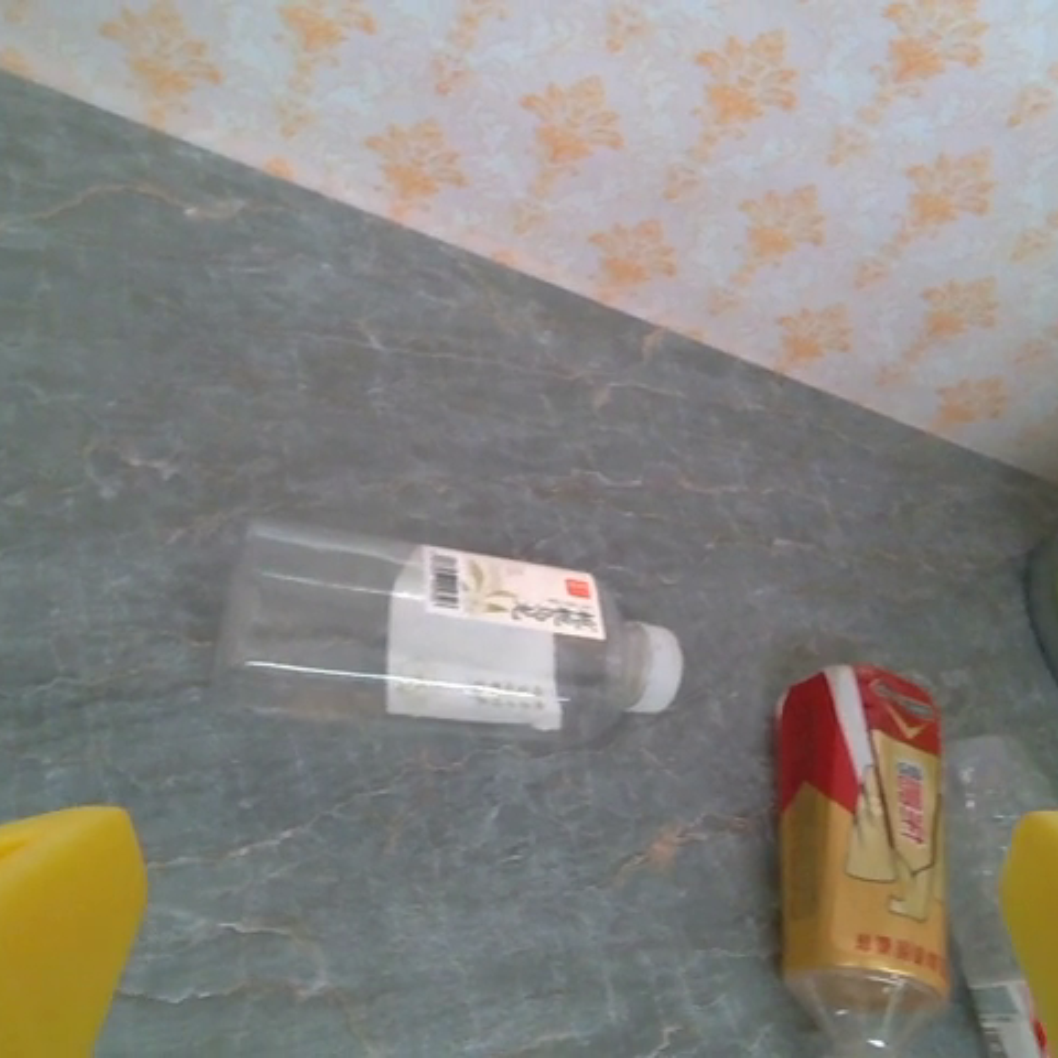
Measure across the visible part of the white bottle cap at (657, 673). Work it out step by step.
Physical size ≈ 3.7 cm
Opposite edges: (652, 713), (663, 630)
Size in pixels = √((663 - 652)² + (713 - 630)²) = 84 px
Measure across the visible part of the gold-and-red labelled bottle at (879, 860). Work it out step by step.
Physical size ≈ 6.7 cm
Opposite edges: (782, 864), (943, 859)
Size in pixels = √((943 - 782)² + (864 - 859)²) = 161 px
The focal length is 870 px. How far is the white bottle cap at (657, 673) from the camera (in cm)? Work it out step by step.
Distance = focal length · physical size / size in pixels = 870 · 3.7 / 84 = 38.3 cm
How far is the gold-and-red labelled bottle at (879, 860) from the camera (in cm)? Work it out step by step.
Distance = focal length · physical size / size in pixels = 870 · 6.7 / 161 = 36.2 cm
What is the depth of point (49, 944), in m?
0.078
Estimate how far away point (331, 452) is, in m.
0.417
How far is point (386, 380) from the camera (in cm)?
45.5
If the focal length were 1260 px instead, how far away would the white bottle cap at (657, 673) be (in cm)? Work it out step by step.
Distance = focal length · physical size / size in pixels = 1260 · 3.7 / 84 = 55.5 cm
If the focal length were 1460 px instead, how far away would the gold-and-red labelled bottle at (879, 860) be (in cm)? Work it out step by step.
Distance = focal length · physical size / size in pixels = 1460 · 6.7 / 161 = 60.8 cm
